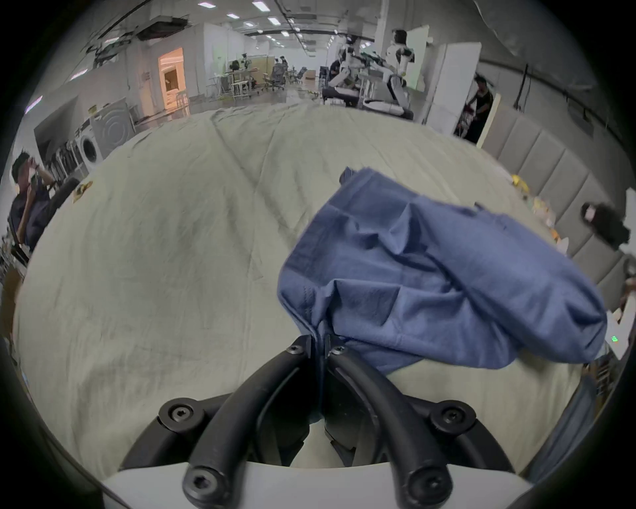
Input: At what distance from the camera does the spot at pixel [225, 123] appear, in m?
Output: About 0.415 meters.
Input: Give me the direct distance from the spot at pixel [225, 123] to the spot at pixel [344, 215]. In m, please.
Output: About 0.510 meters.
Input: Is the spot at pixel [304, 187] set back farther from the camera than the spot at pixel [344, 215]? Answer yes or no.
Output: Yes.
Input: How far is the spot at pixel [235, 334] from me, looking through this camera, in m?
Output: About 0.120 meters.
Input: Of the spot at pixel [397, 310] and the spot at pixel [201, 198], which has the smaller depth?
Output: The spot at pixel [397, 310].
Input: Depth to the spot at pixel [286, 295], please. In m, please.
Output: About 0.128 meters.
